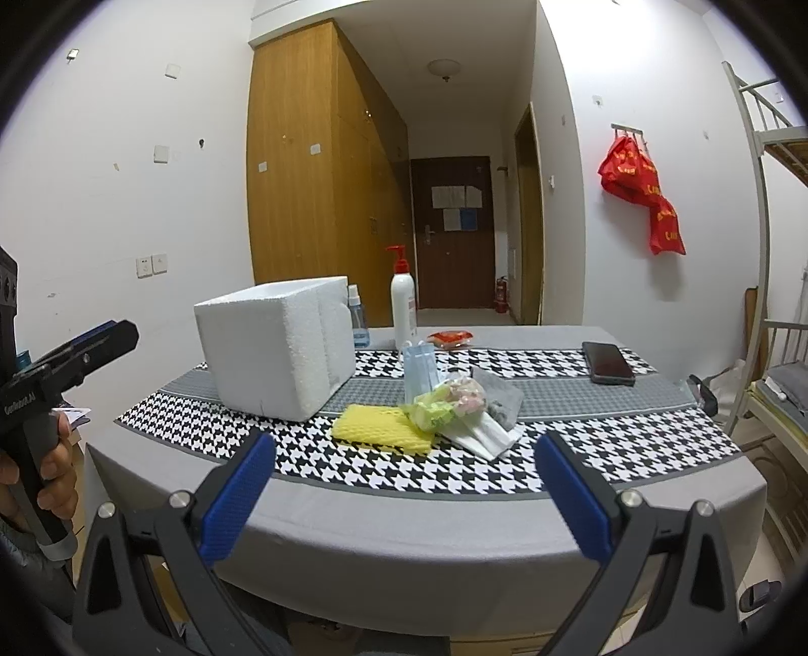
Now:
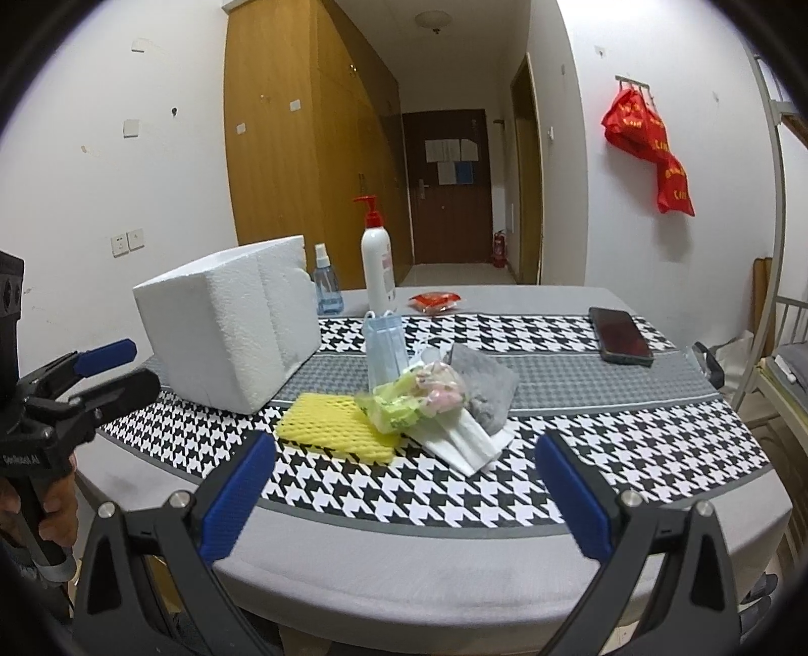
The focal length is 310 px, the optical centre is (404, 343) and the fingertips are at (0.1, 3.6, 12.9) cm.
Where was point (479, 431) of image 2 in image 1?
[497, 427]
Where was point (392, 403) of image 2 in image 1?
[431, 407]
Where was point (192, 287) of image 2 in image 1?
[264, 310]
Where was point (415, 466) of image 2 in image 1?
[448, 455]
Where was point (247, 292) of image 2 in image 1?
[309, 319]
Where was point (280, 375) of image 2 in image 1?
[326, 392]
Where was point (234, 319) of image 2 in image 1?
[299, 339]
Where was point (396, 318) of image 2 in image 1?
[430, 346]
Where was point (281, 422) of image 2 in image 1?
[335, 425]
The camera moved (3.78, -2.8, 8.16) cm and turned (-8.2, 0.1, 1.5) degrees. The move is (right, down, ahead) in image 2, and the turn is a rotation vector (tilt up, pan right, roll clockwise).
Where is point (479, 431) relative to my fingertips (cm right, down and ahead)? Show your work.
Match in image 1: (497, 427)
Lens distortion: small
Corrected for the turn = (497, 427) rotated by (8.2, -0.1, -1.5) degrees = (495, 378)
Disparity in y = 378 - 431 = -53 px
Pixels from centre = 378 - 343 = 35 px
Depth = (focal length · move down - pixels from centre · move ahead) / disparity = (310 · (-2.8) - 35 · 8.16) / (-53) = (-868 - 285.6) / (-53) = -1153.6 / (-53) = 21.8 cm
Right of the camera ≈ 5.5 cm
Down from the camera ≈ 6.5 cm
From the fingertips = (right, down, depth) - fingertips = (5.5, 6.5, 21.8) - (0.1, 3.6, 12.9) = (5.4, 2.9, 8.9) cm
Between the fingers? no
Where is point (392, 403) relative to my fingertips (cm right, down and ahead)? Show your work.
Match in image 1: (431, 407)
Lens distortion: small
Corrected for the turn = (431, 407) rotated by (8.2, -0.1, -1.5) degrees = (431, 361)
Disparity in y = 361 - 403 = -42 px
Pixels from centre = 361 - 343 = 18 px
Depth = (focal length · move down - pixels from centre · move ahead) / disparity = (310 · (-2.8) - 18 · 8.16) / (-42) = (-868 - 146.88) / (-42) = -1014.88 / (-42) = 24.2 cm
Right of the camera = (x - centre x) · depth / focal length = (392 - 404) · 24.2 / 310 = -0.9 cm
Down from the camera = (y - centre y) · depth / focal length = (403 - 343) · 24.2 / 310 = 4.7 cm
From the fingertips = (right, down, depth) - fingertips = (-0.9, 4.7, 24.2) - (0.1, 3.6, 12.9) = (-1.0, 1.1, 11.3) cm
Between the fingers? no
